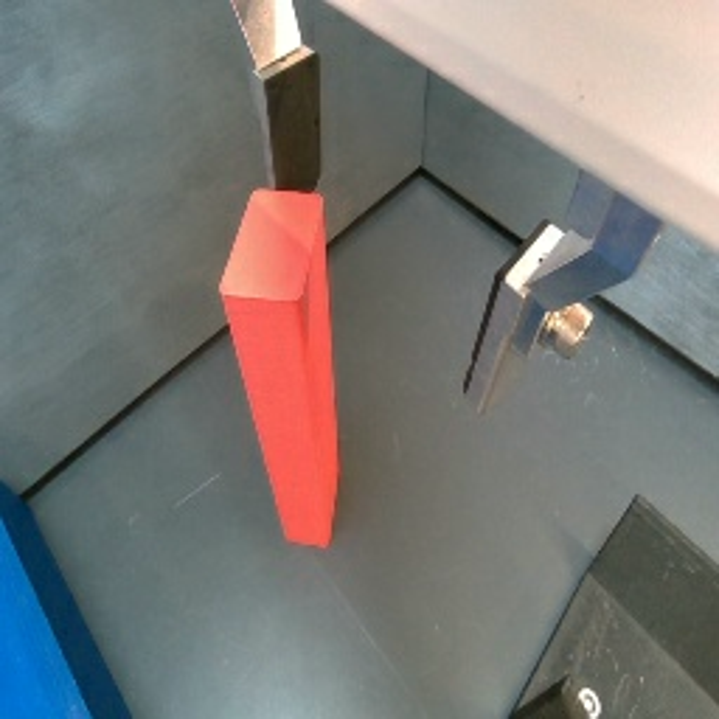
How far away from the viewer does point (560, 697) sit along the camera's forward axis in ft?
0.500

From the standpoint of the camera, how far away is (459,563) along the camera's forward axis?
24.3 cm

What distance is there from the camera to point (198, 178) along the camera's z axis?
12.06 inches

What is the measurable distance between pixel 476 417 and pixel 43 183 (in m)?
0.288

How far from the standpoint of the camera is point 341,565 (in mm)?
243

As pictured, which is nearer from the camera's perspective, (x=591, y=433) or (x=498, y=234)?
(x=591, y=433)

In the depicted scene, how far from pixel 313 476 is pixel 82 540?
15.4cm

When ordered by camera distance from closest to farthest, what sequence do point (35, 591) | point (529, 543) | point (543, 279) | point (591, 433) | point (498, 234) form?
point (543, 279) < point (35, 591) < point (529, 543) < point (591, 433) < point (498, 234)

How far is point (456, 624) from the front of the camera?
228 mm

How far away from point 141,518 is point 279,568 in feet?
0.286

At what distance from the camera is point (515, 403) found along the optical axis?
292 mm

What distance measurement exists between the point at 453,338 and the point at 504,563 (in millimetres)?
124

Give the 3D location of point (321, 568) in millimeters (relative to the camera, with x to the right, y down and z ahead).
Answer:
(-16, 86, 243)

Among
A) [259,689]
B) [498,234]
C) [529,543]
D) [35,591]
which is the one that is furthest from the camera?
[498,234]

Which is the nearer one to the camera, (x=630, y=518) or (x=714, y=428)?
(x=630, y=518)

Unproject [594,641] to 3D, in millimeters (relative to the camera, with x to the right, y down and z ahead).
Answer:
(121, 104, 216)

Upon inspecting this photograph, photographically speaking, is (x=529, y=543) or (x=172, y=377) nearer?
(x=529, y=543)

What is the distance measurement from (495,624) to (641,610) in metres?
0.072

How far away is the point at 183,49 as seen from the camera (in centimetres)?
29.9

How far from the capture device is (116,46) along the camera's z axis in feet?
0.913

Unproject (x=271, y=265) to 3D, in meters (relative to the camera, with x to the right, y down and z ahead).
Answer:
(-0.025, -0.023, 0.139)

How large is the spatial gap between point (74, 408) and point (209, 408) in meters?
0.081

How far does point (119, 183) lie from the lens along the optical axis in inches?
11.08
